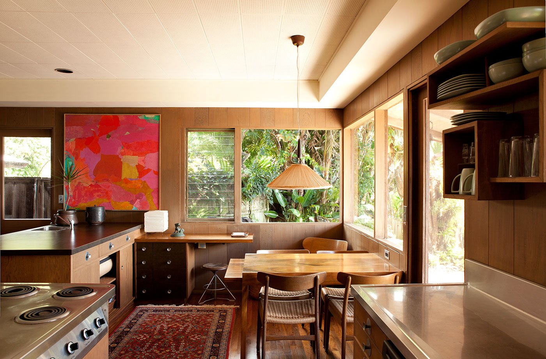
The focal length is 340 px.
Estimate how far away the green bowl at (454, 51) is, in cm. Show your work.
Edges: (436, 63), (475, 39)
Real size: about 21.3 cm
Size in the image = sqrt((475 - 436)^2 + (63 - 39)^2) = 46 px
Distance = focal length * real size / size in the image = 340 * 21.3 / 46 = 157.4 cm
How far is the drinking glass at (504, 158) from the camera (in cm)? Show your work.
Edges: (504, 139), (503, 177)
Real size: about 15.6 cm
Size in the image = sqrt((504 - 503)^2 + (177 - 139)^2) = 38 px
Distance = focal length * real size / size in the image = 340 * 15.6 / 38 = 139.6 cm
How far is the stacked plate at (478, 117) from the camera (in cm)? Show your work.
Edges: (450, 120), (506, 113)
Real size: about 24.7 cm
Size in the image = sqrt((506 - 450)^2 + (120 - 113)^2) = 56 px
Distance = focal length * real size / size in the image = 340 * 24.7 / 56 = 150.0 cm
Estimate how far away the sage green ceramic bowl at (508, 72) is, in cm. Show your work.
Edges: (488, 75), (523, 65)
Real size: about 13.9 cm
Size in the image = sqrt((523 - 488)^2 + (75 - 65)^2) = 36 px
Distance = focal length * real size / size in the image = 340 * 13.9 / 36 = 131.3 cm
